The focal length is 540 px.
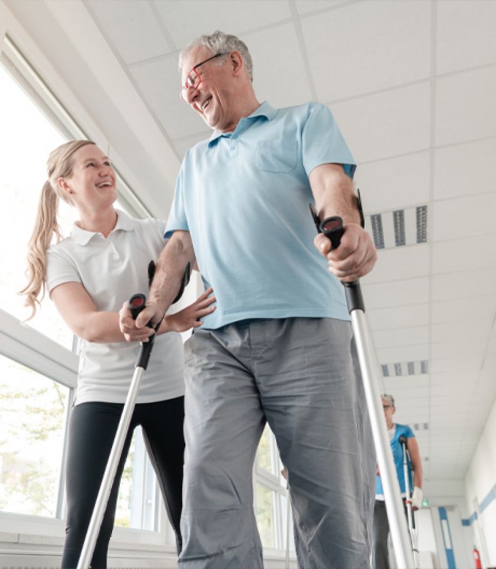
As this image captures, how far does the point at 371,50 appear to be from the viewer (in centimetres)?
319

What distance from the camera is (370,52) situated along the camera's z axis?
3209mm

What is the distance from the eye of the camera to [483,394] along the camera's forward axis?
29.9 feet

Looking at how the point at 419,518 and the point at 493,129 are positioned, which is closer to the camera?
the point at 493,129

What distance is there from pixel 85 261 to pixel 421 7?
2400 mm

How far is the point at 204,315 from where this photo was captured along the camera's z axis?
4.43 ft

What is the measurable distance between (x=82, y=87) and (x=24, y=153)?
75 cm

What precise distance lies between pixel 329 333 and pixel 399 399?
8.85 meters

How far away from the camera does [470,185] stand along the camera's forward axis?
439cm

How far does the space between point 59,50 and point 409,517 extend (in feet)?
12.7

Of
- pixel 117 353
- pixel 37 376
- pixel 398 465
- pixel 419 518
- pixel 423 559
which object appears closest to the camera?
pixel 117 353

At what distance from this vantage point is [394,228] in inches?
194

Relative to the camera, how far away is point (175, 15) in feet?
9.66

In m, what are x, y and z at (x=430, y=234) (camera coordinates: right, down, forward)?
(1.71, -0.47, 5.02)

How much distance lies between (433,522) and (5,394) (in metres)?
18.4

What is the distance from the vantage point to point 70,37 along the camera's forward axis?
2.93 m

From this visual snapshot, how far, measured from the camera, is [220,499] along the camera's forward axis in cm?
110

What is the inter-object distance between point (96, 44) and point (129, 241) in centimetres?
189

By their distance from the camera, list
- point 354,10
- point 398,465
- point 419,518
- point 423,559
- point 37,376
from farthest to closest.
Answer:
point 419,518 > point 423,559 > point 398,465 > point 354,10 > point 37,376

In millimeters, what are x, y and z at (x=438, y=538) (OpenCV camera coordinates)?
(6155, 8186, 17328)

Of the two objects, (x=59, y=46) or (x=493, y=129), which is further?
(x=493, y=129)

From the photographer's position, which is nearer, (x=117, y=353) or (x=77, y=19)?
(x=117, y=353)

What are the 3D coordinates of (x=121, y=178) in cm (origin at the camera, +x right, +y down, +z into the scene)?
(-90, -76, 385)
